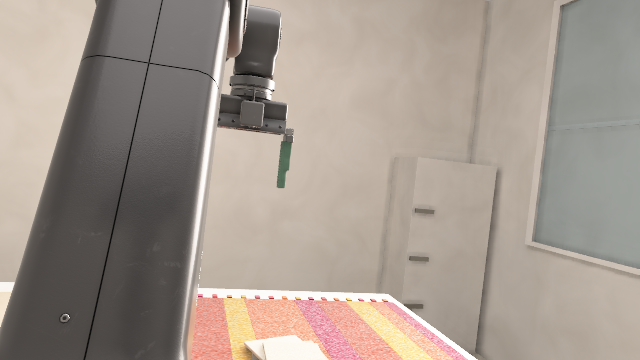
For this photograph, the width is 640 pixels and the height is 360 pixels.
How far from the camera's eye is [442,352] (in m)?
1.39

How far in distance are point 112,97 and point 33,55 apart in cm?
324.0

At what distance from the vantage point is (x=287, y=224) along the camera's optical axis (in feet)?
10.97

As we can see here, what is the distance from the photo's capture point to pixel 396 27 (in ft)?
11.46

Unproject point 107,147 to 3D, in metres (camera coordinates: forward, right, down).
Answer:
(0.215, -0.104, -0.016)

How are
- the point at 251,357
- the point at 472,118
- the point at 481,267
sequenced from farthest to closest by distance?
the point at 472,118 → the point at 481,267 → the point at 251,357

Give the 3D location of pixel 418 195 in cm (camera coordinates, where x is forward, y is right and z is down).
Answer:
(317.9, 71.5, 11.2)

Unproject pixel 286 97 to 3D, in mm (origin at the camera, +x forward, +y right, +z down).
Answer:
(3291, -252, -620)

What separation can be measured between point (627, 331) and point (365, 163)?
1957 mm

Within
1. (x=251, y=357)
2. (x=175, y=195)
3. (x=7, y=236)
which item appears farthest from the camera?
(x=7, y=236)

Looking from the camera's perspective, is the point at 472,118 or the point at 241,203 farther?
the point at 472,118

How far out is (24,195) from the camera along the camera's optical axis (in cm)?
287.1

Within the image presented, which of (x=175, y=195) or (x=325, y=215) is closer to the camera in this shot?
(x=175, y=195)

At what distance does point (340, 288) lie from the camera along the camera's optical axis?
3.48 m

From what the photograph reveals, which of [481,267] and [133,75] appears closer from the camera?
[133,75]

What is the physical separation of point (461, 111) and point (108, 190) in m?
3.76

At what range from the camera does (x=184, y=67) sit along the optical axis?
243mm

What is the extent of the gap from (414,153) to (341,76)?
86.7 centimetres

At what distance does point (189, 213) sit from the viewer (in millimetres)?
214

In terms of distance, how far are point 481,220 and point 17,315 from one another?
343.7cm

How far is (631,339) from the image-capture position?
2.24 meters

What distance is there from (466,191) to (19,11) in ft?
10.74

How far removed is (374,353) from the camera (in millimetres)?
1324
